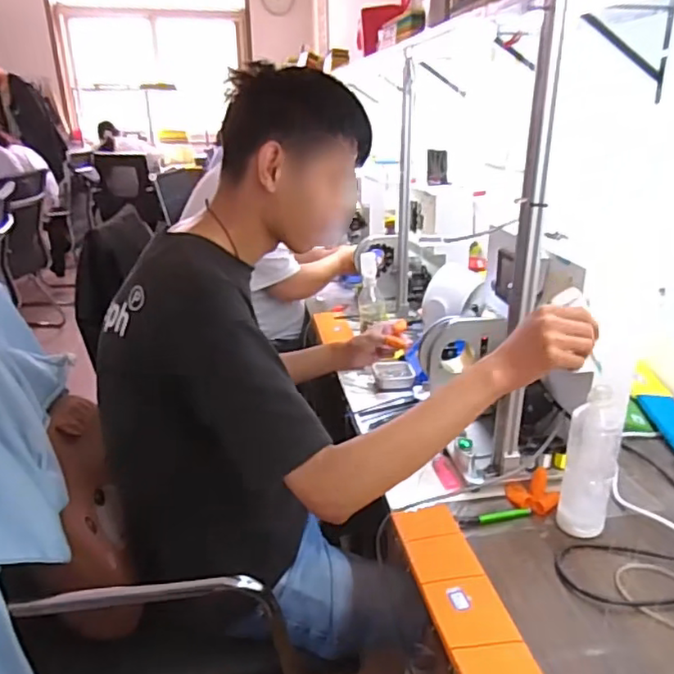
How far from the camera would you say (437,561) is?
2.385 feet

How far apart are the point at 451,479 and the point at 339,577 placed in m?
0.23

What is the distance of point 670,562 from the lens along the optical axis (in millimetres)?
710

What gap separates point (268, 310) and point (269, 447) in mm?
908

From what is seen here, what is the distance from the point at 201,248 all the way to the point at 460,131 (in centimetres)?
146.9

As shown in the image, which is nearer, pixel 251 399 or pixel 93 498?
pixel 251 399

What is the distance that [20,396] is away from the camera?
93.3 cm

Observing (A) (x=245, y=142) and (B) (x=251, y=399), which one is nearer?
(B) (x=251, y=399)

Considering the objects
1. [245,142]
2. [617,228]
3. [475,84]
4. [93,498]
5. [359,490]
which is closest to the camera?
[359,490]

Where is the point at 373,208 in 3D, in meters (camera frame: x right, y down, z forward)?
(0.154, -0.535, 2.534)

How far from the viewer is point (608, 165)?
4.085 feet

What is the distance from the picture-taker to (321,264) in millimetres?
1740

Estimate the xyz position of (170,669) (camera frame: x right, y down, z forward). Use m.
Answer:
(-0.247, 0.495, 0.878)

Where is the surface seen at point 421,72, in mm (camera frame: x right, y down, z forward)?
(290, -899, 2083)

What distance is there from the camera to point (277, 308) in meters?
1.67

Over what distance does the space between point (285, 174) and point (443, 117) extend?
138.0 centimetres

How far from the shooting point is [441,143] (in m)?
2.07

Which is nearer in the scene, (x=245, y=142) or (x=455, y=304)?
(x=245, y=142)

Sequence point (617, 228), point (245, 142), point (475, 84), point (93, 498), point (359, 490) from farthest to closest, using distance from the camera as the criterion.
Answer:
point (475, 84)
point (617, 228)
point (93, 498)
point (245, 142)
point (359, 490)

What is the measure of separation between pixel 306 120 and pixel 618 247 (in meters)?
0.74

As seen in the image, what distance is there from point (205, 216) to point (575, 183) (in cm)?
86.5

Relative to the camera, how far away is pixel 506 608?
0.66 m

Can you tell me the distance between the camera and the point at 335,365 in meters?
1.17
